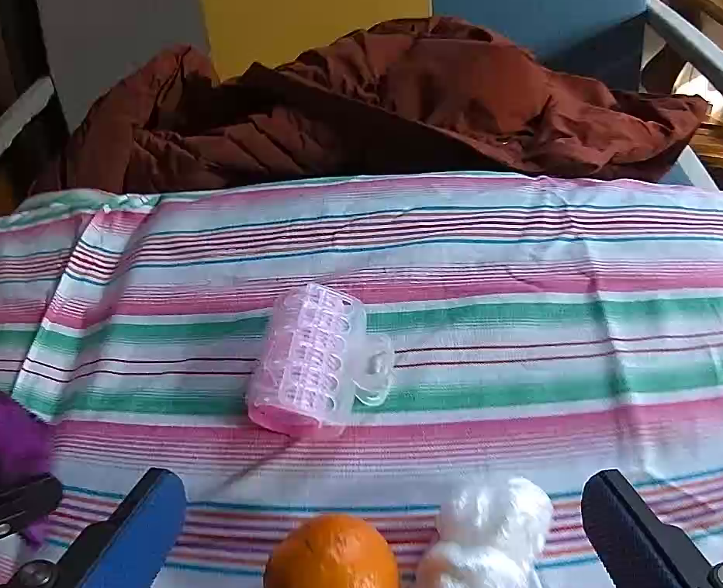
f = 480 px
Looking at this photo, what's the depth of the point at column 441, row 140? 35.3 centimeters
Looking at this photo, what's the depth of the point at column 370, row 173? 39.1 centimeters
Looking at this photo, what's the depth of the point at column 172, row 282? 28.6 centimeters
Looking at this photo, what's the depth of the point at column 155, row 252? 30.4 centimeters
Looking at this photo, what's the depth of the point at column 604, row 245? 26.5 centimeters
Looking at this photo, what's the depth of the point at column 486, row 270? 26.5 centimeters
